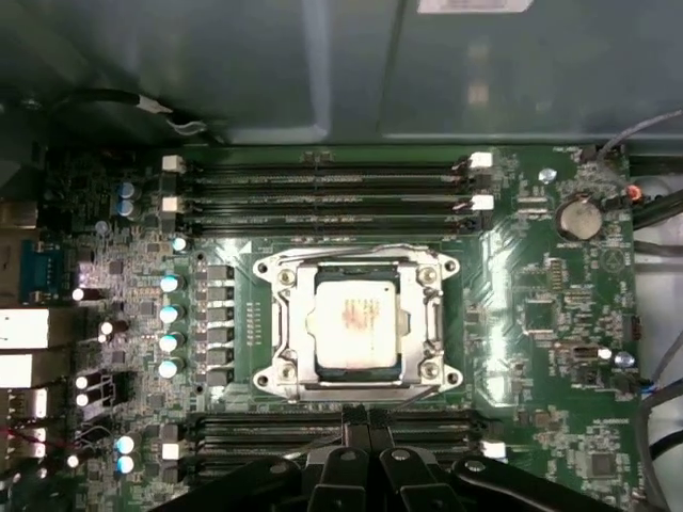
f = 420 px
### checking depth order, the point at (663, 105) or the point at (552, 437) nearer the camera?
point at (663, 105)

### What's the camera's distance to the point at (231, 414)? (Unit: cm) A rough figure will do. Number only.
21

### Estimate how far from the lens the point at (356, 314) is. (Unit: cm) A rough figure will do. Number only.
20

### From where this photo was taken, how far away is the point at (109, 304)? (Unit: cm) A rough figure will do. Number only.
21

